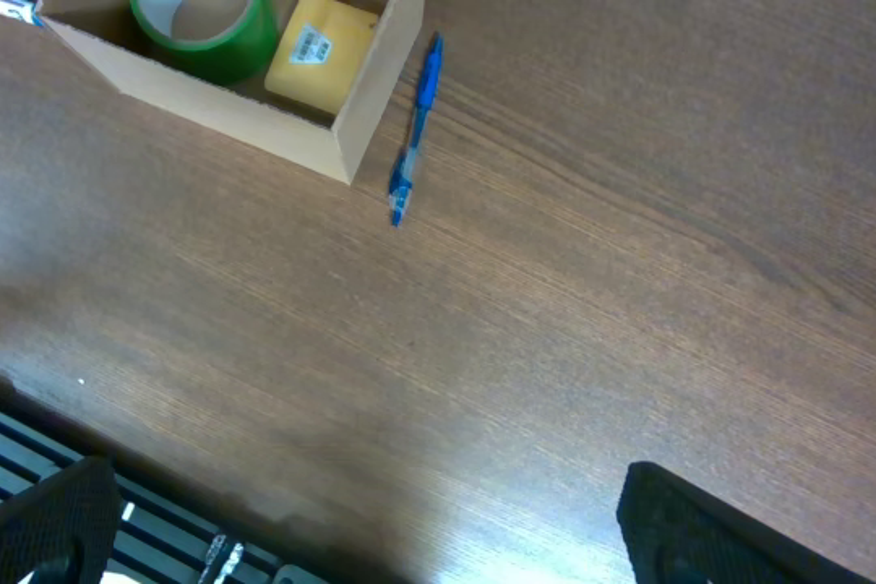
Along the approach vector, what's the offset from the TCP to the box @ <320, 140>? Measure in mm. 248 millimeters
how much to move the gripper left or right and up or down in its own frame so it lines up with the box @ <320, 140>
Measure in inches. 1.3 inches left, 0.9 inches up
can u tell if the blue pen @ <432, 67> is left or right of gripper right
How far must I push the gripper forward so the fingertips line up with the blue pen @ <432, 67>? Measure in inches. 13.6 inches
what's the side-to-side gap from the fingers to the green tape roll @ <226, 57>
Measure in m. 0.103 meters left
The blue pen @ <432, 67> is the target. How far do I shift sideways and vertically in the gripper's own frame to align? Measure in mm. 42 millimeters right, 60 millimeters up
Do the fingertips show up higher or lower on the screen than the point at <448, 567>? higher
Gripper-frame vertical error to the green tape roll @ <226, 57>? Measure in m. 0.067 meters up
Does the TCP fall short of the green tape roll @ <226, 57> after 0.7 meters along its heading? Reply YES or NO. NO
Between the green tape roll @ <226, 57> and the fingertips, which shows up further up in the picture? the green tape roll @ <226, 57>
